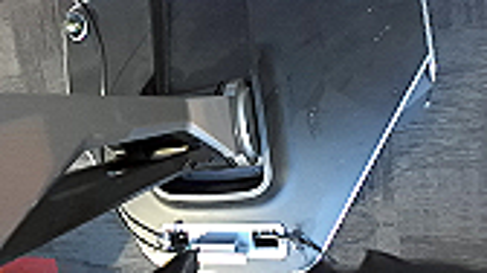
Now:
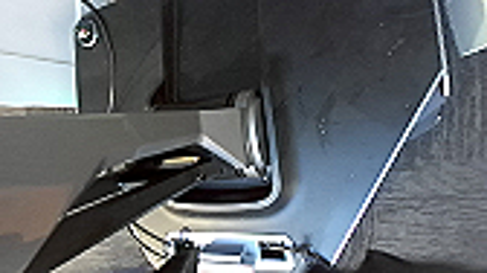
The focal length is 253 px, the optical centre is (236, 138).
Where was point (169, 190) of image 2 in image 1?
[157, 175]
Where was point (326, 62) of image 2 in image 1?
[314, 50]
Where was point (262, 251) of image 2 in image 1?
[255, 240]
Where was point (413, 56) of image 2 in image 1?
[400, 41]
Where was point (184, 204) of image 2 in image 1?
[177, 196]
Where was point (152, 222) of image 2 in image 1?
[144, 213]
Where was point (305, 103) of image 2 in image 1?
[295, 91]
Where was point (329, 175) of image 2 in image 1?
[319, 163]
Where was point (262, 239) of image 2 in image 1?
[256, 228]
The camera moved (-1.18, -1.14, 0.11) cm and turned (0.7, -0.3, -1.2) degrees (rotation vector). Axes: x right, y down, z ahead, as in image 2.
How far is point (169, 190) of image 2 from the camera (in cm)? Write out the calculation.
In image 1: (157, 175)
Lens distortion: small
Corrected for the turn = (157, 175) rotated by (-0.7, 0.3, 1.2) degrees = (158, 176)
Parallax in y = 176 - 190 = -14 px
Pixels from centre = 176 - 138 = 38 px
Depth = (focal length * move down - pixels from centre * move ahead) / parallax = (253 * (-1.14) - 38 * 0.11) / (-14) = (-288.42 - 4.18) / (-14) = -292.6 / (-14) = 20.9 cm
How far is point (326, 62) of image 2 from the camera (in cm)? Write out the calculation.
In image 1: (314, 50)
Lens distortion: small
Corrected for the turn = (314, 50) rotated by (-0.7, 0.3, 1.2) degrees = (317, 55)
Parallax in x = 317 - 326 = -9 px, too small to triangulate
Depth by eye ~ 37.4 cm
